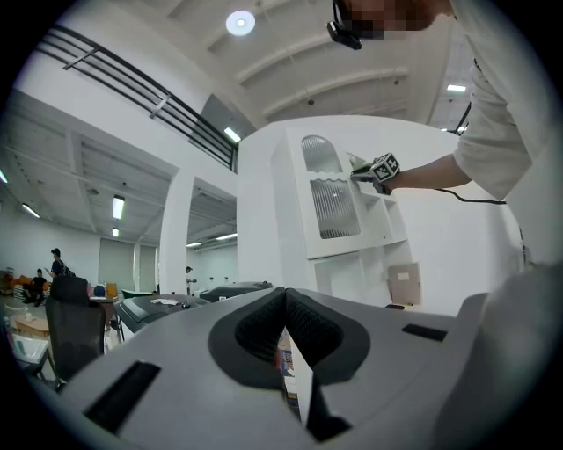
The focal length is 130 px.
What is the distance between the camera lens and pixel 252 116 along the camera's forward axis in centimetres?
342.4

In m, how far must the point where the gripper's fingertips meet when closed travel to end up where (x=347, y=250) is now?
0.468

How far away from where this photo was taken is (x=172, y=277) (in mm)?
988

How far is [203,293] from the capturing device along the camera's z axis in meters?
1.081

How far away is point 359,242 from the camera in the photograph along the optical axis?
531mm

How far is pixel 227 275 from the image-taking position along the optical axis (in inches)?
215.07

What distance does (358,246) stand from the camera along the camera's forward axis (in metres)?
0.523

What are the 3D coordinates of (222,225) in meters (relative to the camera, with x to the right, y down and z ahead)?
(-1.947, 0.087, 4.002)

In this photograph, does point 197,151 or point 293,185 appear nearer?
point 293,185

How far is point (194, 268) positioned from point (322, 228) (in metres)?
8.065

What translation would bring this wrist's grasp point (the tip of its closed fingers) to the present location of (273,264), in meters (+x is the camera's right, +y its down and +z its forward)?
(-0.129, 0.447, 1.414)

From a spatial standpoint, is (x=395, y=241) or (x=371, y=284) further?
(x=371, y=284)

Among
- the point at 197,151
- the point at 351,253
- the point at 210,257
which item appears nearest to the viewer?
the point at 351,253

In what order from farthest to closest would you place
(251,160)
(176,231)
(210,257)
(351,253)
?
(210,257)
(251,160)
(176,231)
(351,253)

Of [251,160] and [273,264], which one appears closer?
[273,264]

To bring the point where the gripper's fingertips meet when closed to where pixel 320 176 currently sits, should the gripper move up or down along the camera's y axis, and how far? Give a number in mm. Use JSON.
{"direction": "up", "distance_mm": 259}

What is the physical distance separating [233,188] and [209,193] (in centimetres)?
40.1

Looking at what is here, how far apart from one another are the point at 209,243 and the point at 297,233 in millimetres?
6265

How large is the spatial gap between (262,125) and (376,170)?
16.292 feet

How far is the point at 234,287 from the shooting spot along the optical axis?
109.5cm

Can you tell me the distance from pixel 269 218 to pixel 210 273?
6.067 metres

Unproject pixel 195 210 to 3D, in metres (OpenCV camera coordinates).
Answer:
(-2.082, -0.291, 2.820)

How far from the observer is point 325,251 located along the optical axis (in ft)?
1.516

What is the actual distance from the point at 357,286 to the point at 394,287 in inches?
25.66

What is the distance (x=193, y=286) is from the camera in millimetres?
5852

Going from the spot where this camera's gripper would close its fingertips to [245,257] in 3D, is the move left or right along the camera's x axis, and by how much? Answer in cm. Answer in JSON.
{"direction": "left", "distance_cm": 52.5}

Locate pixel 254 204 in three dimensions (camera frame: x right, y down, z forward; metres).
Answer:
(-0.416, -0.267, 1.885)
